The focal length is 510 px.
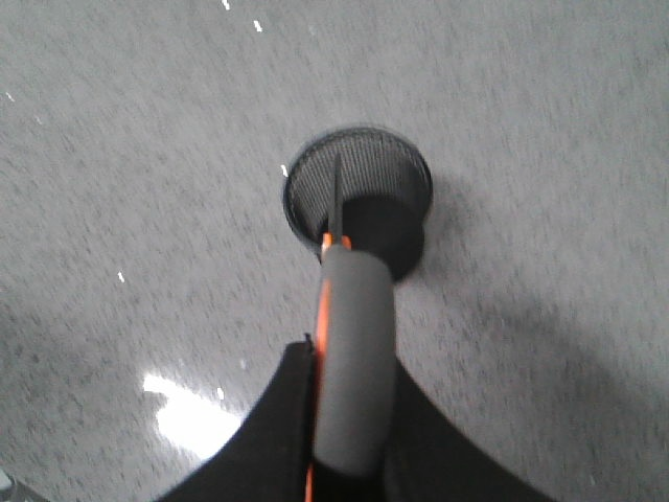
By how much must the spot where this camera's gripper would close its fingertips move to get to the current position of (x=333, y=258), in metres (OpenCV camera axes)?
(-0.001, -0.029, -0.031)

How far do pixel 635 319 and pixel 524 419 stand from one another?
103 millimetres

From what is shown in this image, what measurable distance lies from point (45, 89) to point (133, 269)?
0.22 m

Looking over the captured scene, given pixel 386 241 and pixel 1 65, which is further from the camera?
pixel 1 65

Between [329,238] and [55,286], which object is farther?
[55,286]

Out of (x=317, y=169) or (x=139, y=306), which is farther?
(x=139, y=306)

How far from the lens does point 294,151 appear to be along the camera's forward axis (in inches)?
17.02

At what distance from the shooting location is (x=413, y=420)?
80 millimetres

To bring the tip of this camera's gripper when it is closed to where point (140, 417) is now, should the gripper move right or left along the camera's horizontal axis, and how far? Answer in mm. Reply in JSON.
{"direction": "left", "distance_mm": 143}

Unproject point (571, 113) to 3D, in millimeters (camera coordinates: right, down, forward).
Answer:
(185, -101, 410)

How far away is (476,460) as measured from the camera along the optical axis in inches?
2.70

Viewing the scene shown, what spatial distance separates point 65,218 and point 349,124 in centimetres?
25.5

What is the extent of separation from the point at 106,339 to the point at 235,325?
0.336ft

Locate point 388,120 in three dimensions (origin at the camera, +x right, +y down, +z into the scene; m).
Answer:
(0.042, -0.100, 0.431)

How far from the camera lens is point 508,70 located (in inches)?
17.03

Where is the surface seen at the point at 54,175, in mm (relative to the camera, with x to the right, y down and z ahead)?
(-250, -57, 455)

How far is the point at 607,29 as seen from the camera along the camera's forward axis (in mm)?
433

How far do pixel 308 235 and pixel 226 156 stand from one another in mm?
165

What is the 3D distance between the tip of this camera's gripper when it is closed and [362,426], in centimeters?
4.7

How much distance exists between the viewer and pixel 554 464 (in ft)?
1.07

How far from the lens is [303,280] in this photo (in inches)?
15.42

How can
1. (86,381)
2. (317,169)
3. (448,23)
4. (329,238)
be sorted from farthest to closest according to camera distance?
(448,23) > (86,381) > (317,169) > (329,238)

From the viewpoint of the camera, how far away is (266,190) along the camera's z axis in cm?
42.3

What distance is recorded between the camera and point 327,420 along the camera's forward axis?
0.07 m

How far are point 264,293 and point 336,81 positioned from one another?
0.20 meters

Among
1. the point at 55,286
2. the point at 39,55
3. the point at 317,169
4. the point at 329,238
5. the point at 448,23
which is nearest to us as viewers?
the point at 329,238

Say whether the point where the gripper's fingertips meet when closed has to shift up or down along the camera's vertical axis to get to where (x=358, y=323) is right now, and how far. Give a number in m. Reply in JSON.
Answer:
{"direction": "up", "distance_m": 0.019}
